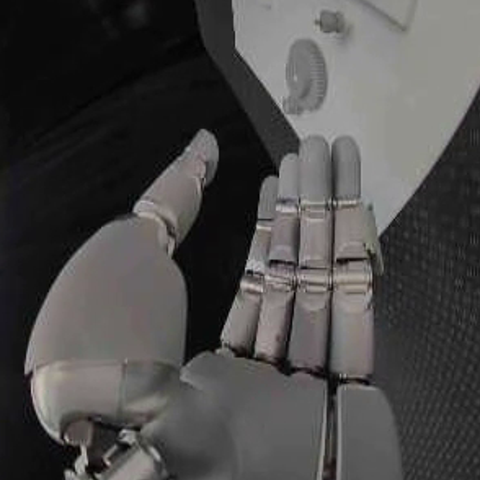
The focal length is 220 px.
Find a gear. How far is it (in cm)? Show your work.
Pixel: (304, 75)
Endpoints: (303, 112), (309, 39)
Size in pixels = sqrt((309 - 303)^2 + (112 - 39)^2) = 73 px
True size ≈ 6.5 cm
Distance = focal length * true size / size in pixels = 220 * 6.5 / 73 = 19.6 cm
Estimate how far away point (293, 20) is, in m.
0.194
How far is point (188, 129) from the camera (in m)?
1.025
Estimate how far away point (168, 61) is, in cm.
118.0
